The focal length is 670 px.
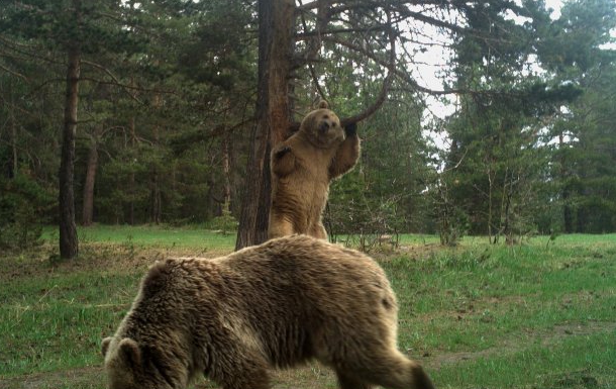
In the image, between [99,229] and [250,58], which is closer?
[250,58]

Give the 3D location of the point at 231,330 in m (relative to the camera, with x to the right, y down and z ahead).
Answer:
(-0.59, 1.06, 5.19)

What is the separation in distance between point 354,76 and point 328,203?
161 inches

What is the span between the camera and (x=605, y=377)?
6445 millimetres

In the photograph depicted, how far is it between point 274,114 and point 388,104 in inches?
106

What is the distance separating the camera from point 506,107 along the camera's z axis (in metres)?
13.3

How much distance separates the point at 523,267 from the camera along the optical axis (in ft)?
50.4

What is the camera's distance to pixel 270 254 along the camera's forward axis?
226 inches

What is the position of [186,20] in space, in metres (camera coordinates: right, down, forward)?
(-3.82, -5.45, 20.98)

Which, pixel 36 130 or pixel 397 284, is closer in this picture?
pixel 397 284

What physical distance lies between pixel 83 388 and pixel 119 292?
6.53m

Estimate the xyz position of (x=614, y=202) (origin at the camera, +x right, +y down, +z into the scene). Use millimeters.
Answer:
(21296, 565, 46889)

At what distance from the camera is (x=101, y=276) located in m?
16.3

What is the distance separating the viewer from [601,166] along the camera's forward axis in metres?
48.5

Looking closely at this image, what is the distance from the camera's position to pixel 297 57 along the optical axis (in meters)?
12.8

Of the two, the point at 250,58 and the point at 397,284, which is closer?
the point at 397,284

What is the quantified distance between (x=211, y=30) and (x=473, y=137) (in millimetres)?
14789

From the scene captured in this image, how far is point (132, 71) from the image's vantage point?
19.9 m

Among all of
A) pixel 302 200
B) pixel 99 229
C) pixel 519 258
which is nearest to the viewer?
pixel 302 200

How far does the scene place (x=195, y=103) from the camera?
17.9 m

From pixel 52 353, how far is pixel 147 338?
18.9ft

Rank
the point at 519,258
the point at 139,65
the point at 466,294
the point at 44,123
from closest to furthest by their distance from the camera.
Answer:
1. the point at 466,294
2. the point at 519,258
3. the point at 139,65
4. the point at 44,123

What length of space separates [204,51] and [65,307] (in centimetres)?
663
